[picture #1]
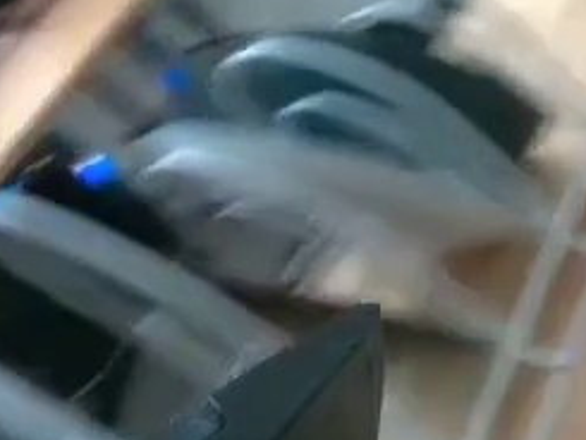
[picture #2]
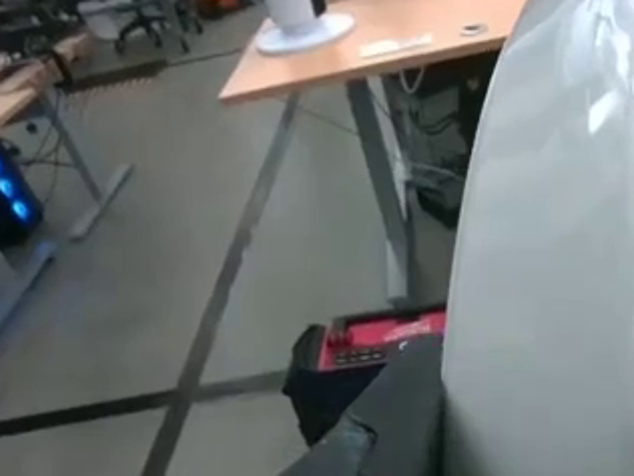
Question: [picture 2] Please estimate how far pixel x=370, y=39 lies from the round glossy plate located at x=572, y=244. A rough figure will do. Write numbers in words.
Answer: One hundred seventy-six centimetres

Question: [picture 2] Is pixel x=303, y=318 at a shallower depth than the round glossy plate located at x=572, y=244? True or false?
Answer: False

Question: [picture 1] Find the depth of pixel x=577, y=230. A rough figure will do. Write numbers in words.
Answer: Forty-four centimetres

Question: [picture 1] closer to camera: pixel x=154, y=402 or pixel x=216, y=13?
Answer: Pixel x=154, y=402

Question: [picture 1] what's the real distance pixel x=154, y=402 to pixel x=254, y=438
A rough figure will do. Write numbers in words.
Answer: Two hundred thirty-one centimetres

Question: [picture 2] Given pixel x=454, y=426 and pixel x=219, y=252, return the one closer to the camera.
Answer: Pixel x=454, y=426

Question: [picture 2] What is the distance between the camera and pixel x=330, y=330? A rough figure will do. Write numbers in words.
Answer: One hundred thirty-nine centimetres

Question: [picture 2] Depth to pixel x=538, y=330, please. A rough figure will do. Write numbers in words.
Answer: Seven centimetres

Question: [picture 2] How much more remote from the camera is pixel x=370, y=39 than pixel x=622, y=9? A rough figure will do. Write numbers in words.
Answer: One hundred sixty-seven centimetres

